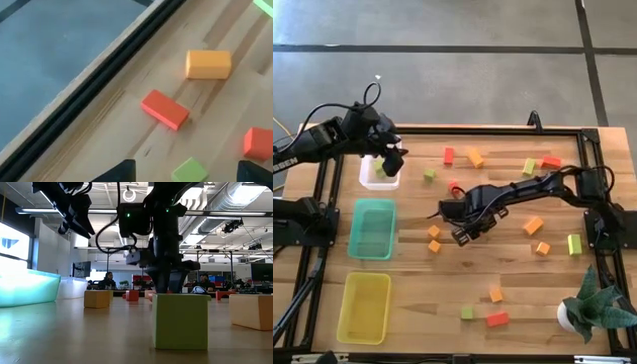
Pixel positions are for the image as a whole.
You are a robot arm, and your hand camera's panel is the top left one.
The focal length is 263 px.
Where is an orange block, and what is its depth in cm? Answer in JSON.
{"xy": [208, 63], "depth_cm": 36.7}
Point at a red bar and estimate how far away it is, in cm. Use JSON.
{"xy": [165, 108], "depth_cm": 34.9}
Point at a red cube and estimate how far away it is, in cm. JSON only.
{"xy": [259, 142], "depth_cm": 31.7}
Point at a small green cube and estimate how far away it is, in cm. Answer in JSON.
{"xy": [189, 175], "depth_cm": 29.5}
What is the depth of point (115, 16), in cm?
163.2
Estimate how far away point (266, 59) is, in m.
0.414
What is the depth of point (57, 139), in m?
0.338
